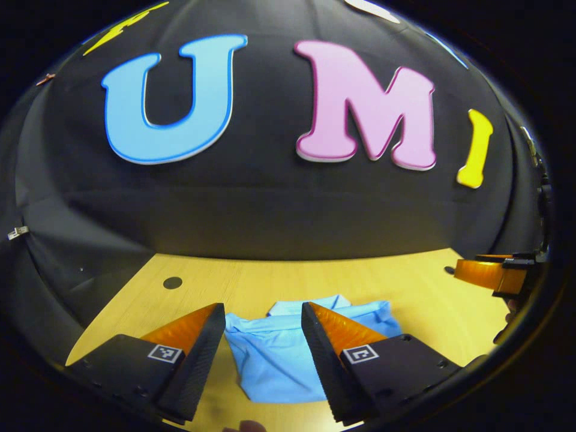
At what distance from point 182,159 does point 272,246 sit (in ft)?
1.06

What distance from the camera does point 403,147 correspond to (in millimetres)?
341

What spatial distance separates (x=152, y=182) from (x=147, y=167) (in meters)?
0.04

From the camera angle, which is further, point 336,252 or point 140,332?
point 336,252

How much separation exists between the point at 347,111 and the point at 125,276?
2.693 feet

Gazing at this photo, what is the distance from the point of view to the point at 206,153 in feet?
1.07

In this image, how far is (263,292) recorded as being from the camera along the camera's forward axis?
41.9 cm

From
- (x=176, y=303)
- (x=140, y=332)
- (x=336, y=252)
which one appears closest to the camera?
(x=140, y=332)

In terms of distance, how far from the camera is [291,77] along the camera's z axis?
0.27 meters

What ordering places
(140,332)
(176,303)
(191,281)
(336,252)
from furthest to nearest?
(336,252)
(191,281)
(176,303)
(140,332)

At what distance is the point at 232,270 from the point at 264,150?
0.36m

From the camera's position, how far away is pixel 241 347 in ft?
0.84

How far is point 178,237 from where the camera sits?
0.45 meters

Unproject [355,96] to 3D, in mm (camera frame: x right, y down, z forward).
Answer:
(138, -257, 286)

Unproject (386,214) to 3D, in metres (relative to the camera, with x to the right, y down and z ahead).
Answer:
(0.246, -0.005, 0.436)

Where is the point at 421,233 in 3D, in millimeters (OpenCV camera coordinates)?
(414, 58, 486)

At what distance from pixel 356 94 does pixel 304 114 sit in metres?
0.12

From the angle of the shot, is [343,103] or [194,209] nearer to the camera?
[343,103]

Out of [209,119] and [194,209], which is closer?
[209,119]

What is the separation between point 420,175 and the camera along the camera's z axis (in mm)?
381

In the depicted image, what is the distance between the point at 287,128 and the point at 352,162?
0.15m

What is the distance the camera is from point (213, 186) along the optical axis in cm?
36.8

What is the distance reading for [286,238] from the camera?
0.47 m
